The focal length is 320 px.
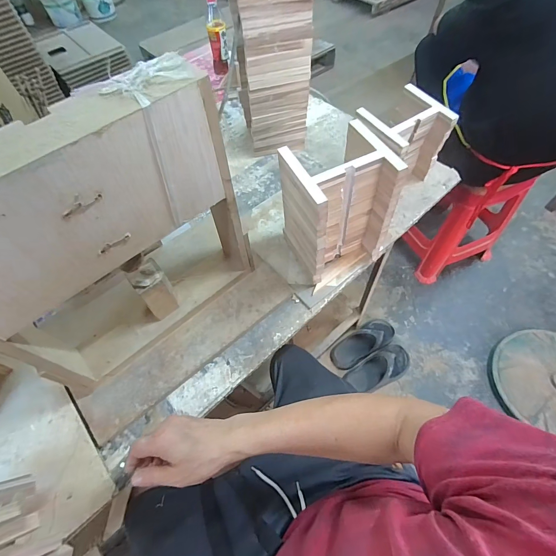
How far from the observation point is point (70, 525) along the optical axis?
0.47m

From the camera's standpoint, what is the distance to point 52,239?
13.77 inches

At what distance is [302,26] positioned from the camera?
658 mm

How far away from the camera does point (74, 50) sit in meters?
1.88

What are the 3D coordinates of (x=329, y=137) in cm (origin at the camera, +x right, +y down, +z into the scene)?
(14.9, -40.9, 93.1)

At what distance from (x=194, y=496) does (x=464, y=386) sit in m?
1.00

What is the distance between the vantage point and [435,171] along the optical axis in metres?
0.85

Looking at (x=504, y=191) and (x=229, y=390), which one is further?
(x=504, y=191)

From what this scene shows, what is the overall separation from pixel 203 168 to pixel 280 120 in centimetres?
49.7

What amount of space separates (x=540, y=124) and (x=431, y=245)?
51.7 cm

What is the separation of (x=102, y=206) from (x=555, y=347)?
1456 millimetres

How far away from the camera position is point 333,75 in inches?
90.25

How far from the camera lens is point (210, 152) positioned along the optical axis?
0.42 m

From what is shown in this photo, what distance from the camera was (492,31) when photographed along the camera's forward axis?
77.5 centimetres

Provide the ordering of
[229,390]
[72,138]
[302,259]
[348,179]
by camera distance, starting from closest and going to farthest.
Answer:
[72,138] < [348,179] < [229,390] < [302,259]

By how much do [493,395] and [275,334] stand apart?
959 millimetres

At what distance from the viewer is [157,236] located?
0.45 metres

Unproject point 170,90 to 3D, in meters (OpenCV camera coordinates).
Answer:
(-0.116, -0.200, 0.337)

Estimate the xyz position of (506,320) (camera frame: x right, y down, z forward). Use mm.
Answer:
(894, 167, 1283)

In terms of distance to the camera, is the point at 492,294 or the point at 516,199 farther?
the point at 492,294

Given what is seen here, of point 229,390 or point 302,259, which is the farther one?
point 302,259

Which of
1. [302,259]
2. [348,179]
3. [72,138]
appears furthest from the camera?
[302,259]

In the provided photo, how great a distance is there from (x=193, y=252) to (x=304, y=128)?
0.46m
